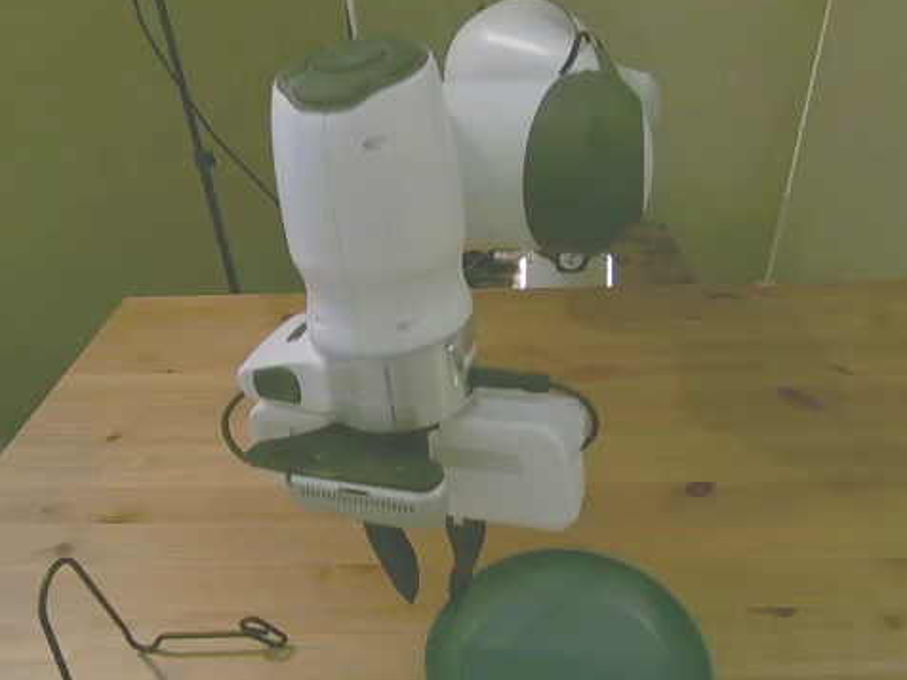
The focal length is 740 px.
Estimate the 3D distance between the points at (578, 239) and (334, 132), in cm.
14.4
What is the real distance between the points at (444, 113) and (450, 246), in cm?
6.0
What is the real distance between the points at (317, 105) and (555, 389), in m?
0.178
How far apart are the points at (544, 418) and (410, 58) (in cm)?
18.5
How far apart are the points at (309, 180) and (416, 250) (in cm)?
5.5
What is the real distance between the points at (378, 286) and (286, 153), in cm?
7.0
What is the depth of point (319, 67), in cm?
31.9
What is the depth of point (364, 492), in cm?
44.2
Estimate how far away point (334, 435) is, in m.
0.430
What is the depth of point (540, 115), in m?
0.373
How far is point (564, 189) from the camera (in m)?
0.370
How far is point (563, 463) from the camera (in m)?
0.386
